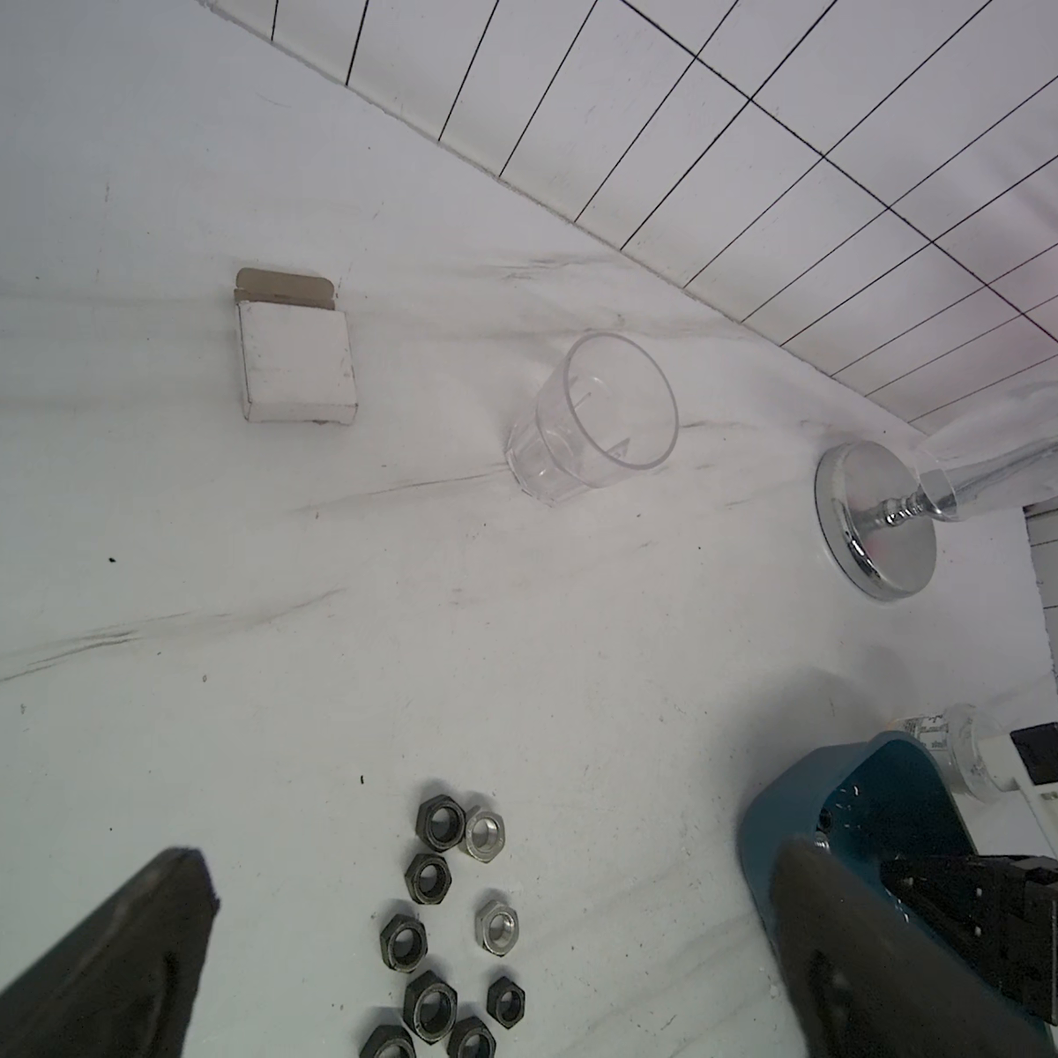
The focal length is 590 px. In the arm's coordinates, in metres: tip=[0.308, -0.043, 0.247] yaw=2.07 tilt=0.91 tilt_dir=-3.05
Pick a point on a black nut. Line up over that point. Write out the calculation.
Black nut: pixel (428, 1001)
Where the gripper would land: (247, 794)
Error right in the image ~ 0.098 m
Error up in the image ~ -0.092 m
Image right, in the arm's axes = (cos(yaw), sin(yaw)) = (cos(2.07), sin(2.07)) = (-0.479, 0.878)
Image up, in the arm's axes = (-sin(yaw), cos(yaw)) = (-0.878, -0.479)
Move = error right * image right + error up * image up = 0.098 * (-0.479, 0.878) + (-0.092) * (-0.878, -0.479) = (0.034, 0.130) m
New position = tip + move = (0.308, -0.043) + (0.034, 0.130) = (0.342, 0.087) m
Distance to move = sqrt(0.034**2 + 0.130**2) = 0.134 m
Already lined up (within 0.02 m)? 0.134 >= 0.02, so no
